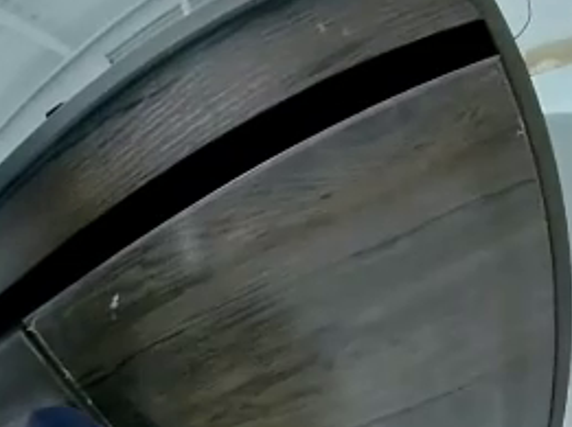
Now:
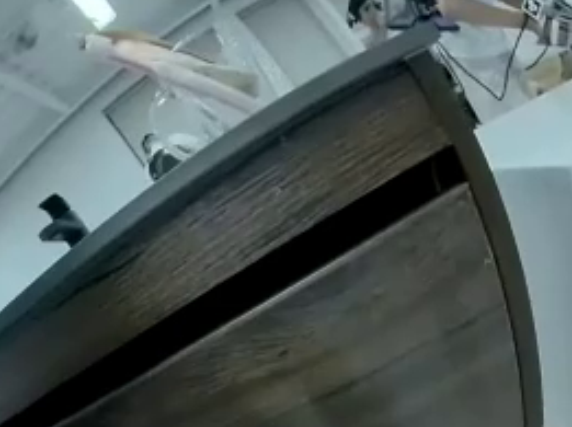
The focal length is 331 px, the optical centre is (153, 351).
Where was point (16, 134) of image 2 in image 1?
[15, 77]
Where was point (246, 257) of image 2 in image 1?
[290, 87]
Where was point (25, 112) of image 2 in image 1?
[26, 54]
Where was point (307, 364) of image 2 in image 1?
[350, 211]
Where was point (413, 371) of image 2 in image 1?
[453, 234]
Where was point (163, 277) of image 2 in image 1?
[201, 102]
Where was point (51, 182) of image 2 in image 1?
hidden
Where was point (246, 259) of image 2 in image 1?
[290, 89]
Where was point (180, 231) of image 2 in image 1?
[222, 57]
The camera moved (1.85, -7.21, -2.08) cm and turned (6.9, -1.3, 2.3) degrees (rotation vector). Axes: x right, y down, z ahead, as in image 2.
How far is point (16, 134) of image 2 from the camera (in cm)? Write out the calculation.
Same point in image 1: (15, 77)
Lens distortion: too large to triangulate
Estimated depth ≈ 322.2 cm
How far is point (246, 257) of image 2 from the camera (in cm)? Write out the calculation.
Same point in image 1: (290, 87)
Lens distortion: too large to triangulate
Estimated depth ≈ 17.5 cm
